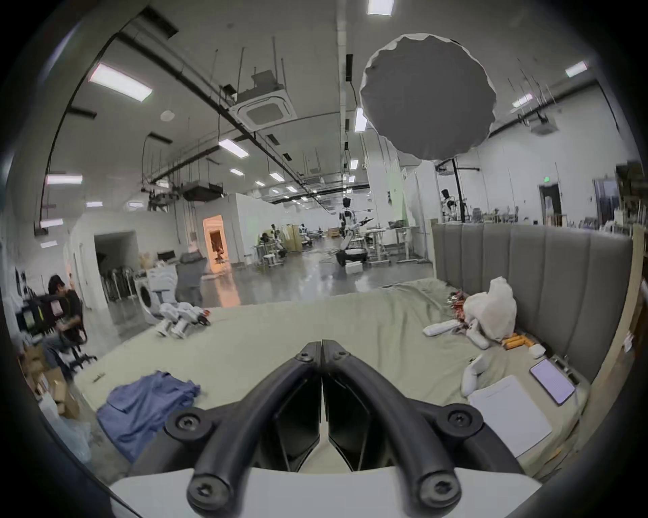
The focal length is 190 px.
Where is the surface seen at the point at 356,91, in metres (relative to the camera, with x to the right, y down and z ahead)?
(0.952, -5.054, 4.257)

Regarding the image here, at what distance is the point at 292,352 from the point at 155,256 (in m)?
7.628

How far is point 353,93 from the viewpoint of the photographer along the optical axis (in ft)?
14.208

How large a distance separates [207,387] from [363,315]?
714 mm

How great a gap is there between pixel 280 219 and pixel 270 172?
2.048m

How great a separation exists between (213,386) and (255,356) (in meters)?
0.208

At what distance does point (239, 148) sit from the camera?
4.128 metres

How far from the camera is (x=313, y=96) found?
14.672ft

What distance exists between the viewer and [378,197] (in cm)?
563.3

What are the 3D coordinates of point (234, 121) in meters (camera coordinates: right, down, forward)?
(-1.981, -3.025, 3.209)

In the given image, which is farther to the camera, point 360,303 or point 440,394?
point 360,303

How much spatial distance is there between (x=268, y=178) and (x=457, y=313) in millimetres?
8396

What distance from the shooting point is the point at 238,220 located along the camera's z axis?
676.5cm

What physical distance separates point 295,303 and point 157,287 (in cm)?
234.2

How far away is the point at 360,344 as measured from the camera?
638 millimetres

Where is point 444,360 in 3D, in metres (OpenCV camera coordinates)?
(0.352, 0.298, 0.442)

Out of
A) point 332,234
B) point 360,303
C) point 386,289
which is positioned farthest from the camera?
point 332,234

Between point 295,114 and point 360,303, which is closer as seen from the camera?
point 360,303

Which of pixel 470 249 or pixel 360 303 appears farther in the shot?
pixel 360 303

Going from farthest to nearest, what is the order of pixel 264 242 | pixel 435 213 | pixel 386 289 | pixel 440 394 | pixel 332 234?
pixel 332 234 > pixel 264 242 > pixel 435 213 > pixel 386 289 > pixel 440 394

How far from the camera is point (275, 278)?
4445mm

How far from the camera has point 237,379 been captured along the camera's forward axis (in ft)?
1.684

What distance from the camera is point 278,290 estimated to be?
3438mm
